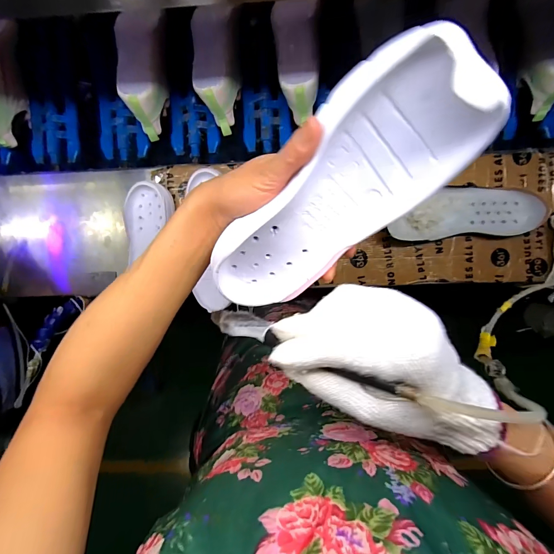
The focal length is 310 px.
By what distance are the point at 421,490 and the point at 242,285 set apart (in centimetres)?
20.1

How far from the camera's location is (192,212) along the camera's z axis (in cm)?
25.8

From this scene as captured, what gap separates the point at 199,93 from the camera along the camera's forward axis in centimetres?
50.4

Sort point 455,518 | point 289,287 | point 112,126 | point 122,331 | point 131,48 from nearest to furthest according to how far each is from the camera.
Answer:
point 455,518
point 122,331
point 289,287
point 131,48
point 112,126

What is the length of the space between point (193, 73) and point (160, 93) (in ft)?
0.23

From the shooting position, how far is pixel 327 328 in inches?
8.04

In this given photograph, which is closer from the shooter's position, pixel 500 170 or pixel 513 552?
pixel 513 552

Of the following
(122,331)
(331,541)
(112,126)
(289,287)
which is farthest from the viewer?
(112,126)

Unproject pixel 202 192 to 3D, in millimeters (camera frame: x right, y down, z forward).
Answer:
(-61, -69, 255)

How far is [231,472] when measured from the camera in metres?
0.21

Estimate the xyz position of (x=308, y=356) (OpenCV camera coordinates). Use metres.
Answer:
(0.020, 0.051, 0.199)

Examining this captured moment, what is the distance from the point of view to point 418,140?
0.21m

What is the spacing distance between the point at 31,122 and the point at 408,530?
0.82 meters

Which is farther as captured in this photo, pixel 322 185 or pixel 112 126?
pixel 112 126

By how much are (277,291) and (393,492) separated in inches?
6.69

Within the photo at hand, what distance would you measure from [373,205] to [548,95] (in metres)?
0.53

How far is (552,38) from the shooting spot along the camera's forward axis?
0.52 metres

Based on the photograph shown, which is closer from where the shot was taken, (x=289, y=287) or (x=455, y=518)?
(x=455, y=518)

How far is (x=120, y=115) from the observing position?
590 mm

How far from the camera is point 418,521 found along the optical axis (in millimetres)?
167

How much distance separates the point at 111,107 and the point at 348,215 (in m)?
0.58

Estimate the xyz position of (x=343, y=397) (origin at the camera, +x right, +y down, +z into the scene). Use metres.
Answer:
(0.043, 0.078, 0.204)

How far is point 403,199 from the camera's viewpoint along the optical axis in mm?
230
